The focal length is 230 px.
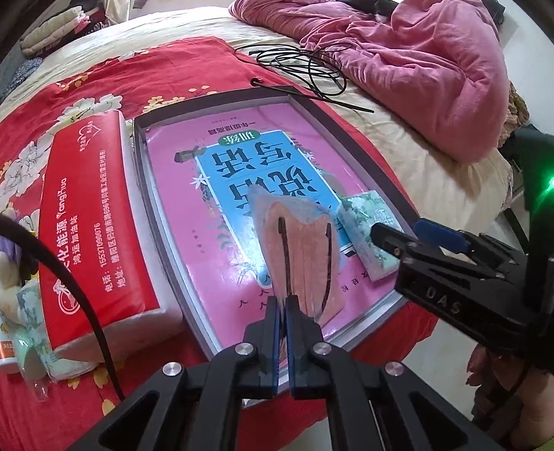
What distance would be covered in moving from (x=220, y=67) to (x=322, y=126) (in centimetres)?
26.9

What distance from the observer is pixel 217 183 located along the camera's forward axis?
21.9cm

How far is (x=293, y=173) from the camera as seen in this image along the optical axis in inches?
9.54

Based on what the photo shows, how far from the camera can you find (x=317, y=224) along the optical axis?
155 millimetres

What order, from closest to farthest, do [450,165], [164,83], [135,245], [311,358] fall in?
1. [311,358]
2. [135,245]
3. [164,83]
4. [450,165]

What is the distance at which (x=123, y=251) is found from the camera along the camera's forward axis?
9.4cm

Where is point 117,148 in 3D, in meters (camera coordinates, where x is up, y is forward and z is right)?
(0.056, 0.127, -0.111)

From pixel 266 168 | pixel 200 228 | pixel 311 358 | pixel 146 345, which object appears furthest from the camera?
pixel 266 168

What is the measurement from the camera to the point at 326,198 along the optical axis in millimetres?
232

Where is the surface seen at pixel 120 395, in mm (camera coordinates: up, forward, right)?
(-118, 103, -115)

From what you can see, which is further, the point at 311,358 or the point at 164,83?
the point at 164,83

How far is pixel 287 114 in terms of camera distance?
0.300 metres

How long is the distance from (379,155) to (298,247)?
0.212m

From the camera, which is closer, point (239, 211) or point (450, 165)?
point (239, 211)

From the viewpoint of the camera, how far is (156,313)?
0.296ft

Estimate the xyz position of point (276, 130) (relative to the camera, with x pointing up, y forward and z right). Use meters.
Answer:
(0.120, 0.277, -0.002)

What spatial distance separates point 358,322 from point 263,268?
0.088m

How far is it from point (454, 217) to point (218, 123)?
1.196 ft

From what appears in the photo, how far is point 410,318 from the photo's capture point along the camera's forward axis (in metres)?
0.186

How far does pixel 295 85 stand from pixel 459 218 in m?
0.355

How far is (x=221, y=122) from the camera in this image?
10.49 inches

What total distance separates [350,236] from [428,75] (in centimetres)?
37.2

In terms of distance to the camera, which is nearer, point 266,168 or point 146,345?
point 146,345
